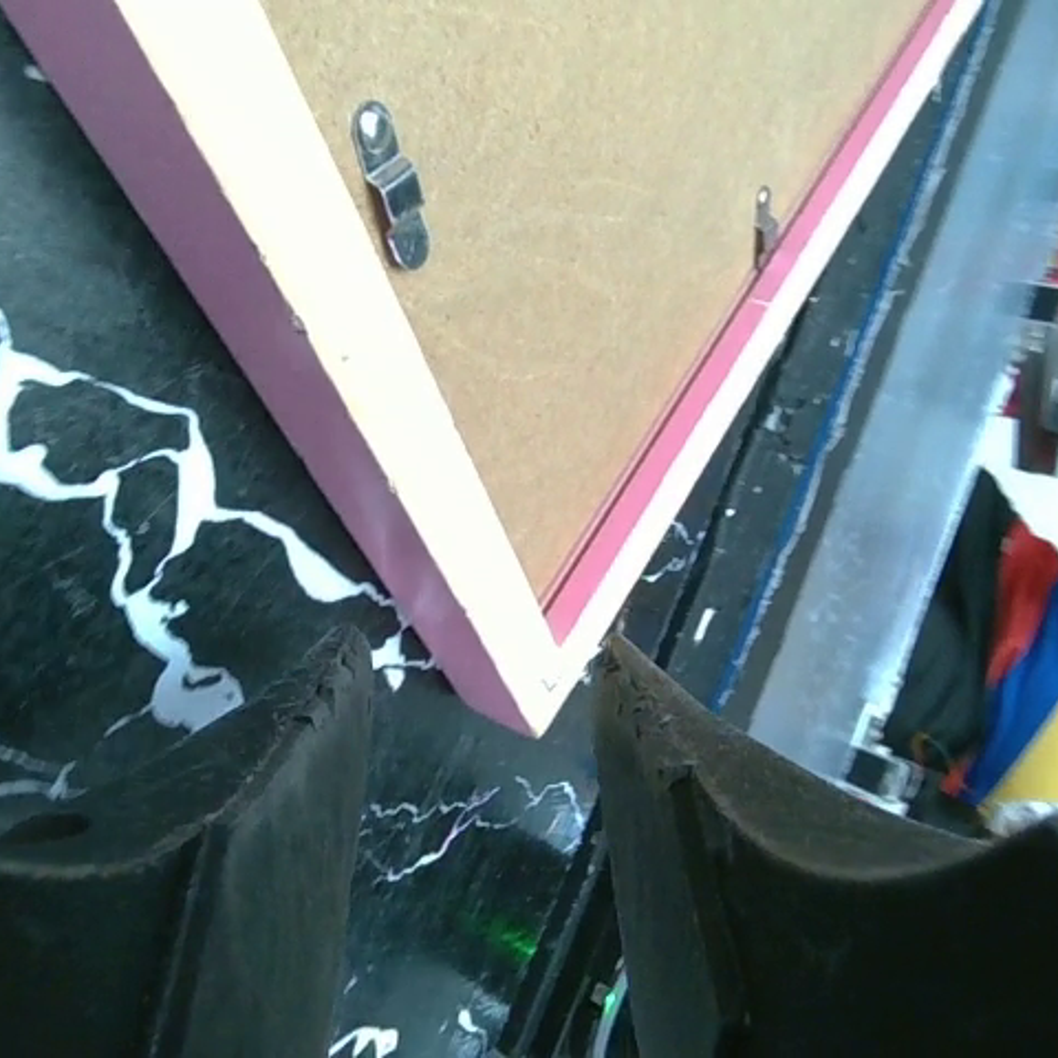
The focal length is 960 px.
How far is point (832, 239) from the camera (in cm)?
26.7
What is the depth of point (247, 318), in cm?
12.1
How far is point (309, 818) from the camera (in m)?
0.10
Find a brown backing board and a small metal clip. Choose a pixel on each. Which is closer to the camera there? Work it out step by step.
Brown backing board: pixel (602, 120), depth ≈ 17.4 cm
Small metal clip: pixel (389, 170), depth ≈ 13.2 cm
Comparison: 13.2 < 17.4
Closer: small metal clip
